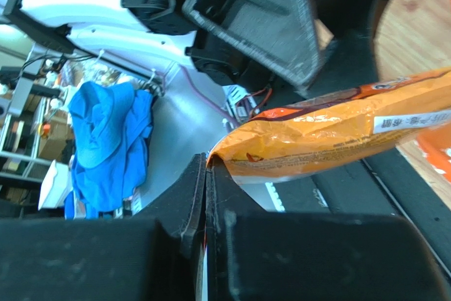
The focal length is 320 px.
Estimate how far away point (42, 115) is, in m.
4.038
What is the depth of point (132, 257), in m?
0.032
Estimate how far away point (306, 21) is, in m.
0.139
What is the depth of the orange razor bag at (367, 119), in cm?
13.2
